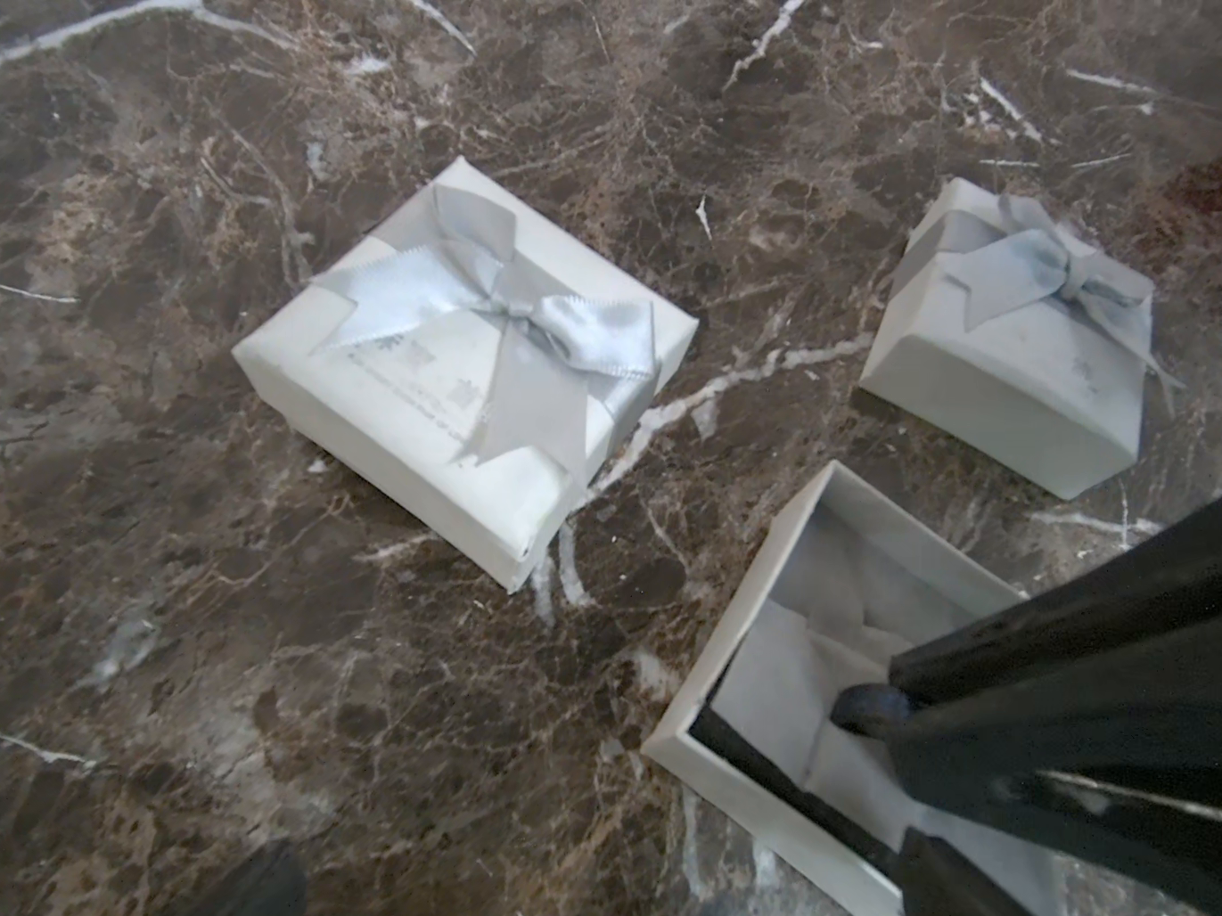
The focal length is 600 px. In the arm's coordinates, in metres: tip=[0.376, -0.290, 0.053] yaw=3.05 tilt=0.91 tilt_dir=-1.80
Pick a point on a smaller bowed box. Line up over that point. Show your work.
Smaller bowed box: at (1021, 342)
Spot straight below the gripper: (568, 856)
Gap right in the image ≈ 0.129 m
Gap up in the image ≈ 0.126 m
Image right, in the arm's axes = (cos(yaw), sin(yaw)) = (cos(3.05), sin(3.05)) = (-0.996, 0.091)
Image up, in the arm's axes = (-sin(yaw), cos(yaw)) = (-0.091, -0.996)
Move = gap right × image right + gap up × image up = 0.129 × (-0.996, 0.091) + 0.126 × (-0.091, -0.996) = (-0.140, -0.114) m
Goal = tip + move = (0.376, -0.290) + (-0.140, -0.114) = (0.236, -0.404) m
Length of the move = √((-0.140)² + (-0.114)²) = 0.181 m
Already lined up (within 0.02 m)? 0.181 ≥ 0.02, so no
